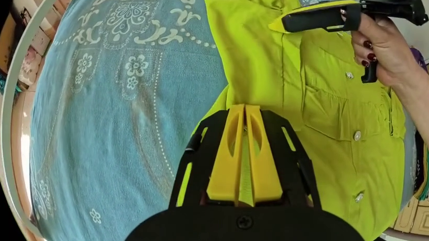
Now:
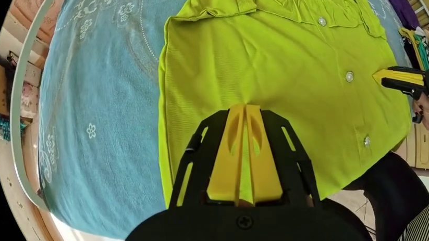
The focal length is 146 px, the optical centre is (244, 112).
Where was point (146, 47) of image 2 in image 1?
[160, 153]
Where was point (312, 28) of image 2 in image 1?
[346, 146]
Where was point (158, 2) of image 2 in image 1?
[180, 74]
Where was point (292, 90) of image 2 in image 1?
hidden
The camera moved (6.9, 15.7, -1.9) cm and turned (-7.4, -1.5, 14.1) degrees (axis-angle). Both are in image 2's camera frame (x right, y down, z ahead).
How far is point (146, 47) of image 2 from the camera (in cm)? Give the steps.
In image 1: (160, 153)
Lens distortion: too large to triangulate
Depth by eye ≈ 19.1 cm
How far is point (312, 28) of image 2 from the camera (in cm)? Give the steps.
In image 1: (346, 146)
Lens distortion: too large to triangulate
Depth by eye ≈ 25.3 cm
